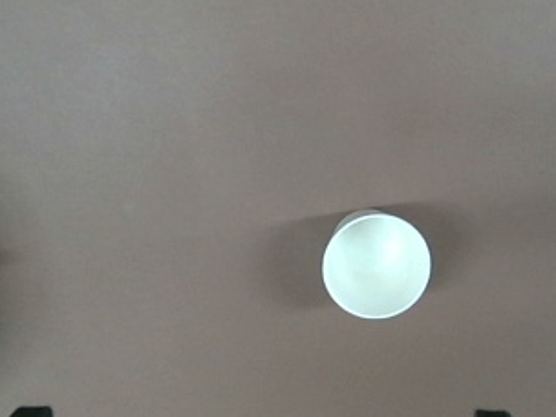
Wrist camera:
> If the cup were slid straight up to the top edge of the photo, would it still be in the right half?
yes
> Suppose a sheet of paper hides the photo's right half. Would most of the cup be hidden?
yes
